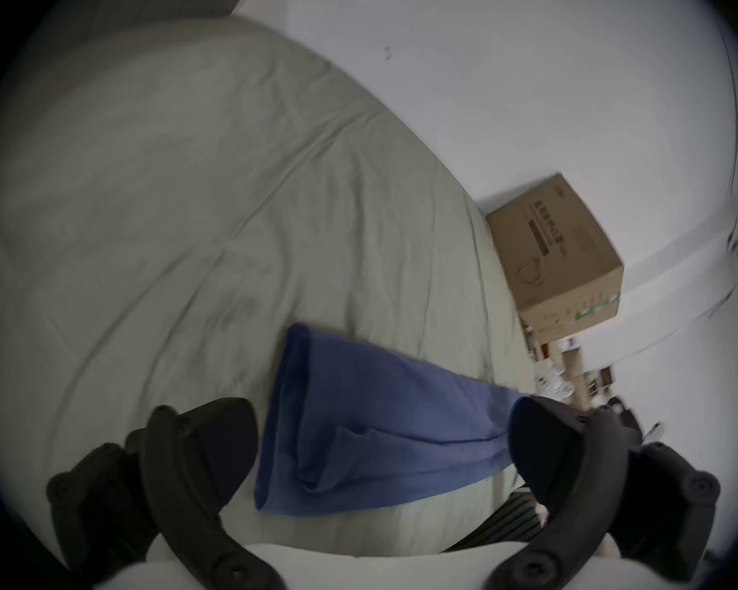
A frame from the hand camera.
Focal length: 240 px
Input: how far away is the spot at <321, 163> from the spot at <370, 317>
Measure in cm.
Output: about 21.6 centimetres
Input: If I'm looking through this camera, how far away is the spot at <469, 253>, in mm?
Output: about 615 millimetres
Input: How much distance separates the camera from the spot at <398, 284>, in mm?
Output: about 309 millimetres
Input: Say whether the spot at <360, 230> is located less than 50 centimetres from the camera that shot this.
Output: yes
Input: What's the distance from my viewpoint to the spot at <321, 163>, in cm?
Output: about 29.6 centimetres
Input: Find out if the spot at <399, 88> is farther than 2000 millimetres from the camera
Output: no
